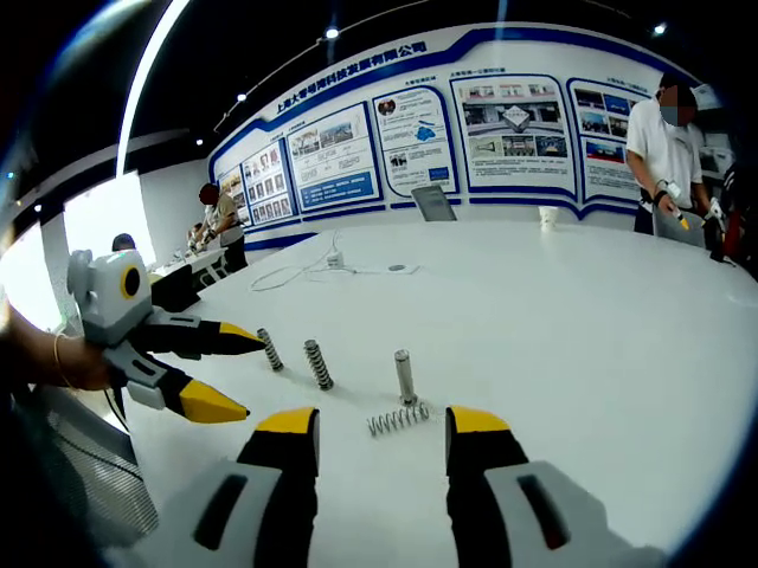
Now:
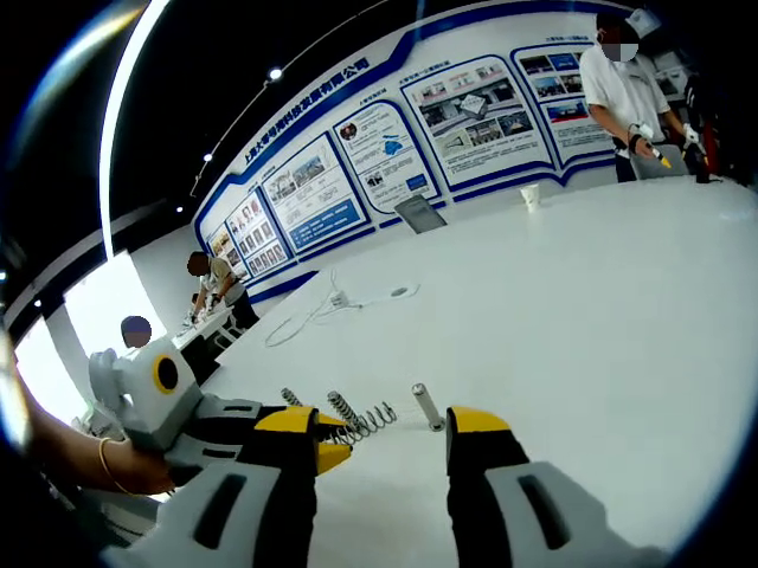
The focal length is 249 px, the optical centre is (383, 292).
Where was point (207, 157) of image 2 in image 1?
[241, 97]
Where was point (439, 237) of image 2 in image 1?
[450, 229]
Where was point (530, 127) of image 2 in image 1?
[564, 154]
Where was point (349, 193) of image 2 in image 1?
[370, 166]
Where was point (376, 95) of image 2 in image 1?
[424, 80]
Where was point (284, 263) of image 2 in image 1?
[288, 218]
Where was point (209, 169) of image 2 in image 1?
[239, 109]
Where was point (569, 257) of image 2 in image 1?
[572, 280]
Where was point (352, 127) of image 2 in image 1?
[391, 104]
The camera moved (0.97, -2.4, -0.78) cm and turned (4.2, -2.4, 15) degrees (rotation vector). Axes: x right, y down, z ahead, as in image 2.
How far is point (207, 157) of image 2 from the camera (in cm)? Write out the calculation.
In image 1: (241, 97)
Lens distortion: too large to triangulate
Depth ~ 223.0 cm
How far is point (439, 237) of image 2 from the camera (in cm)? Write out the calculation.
In image 1: (450, 229)
Lens distortion: small
Without the rotation = (450, 229) rotated by (-4.2, 2.4, -15) degrees = (444, 231)
Parallax in y = 231 - 237 = -6 px, too small to triangulate
Depth ~ 90.2 cm
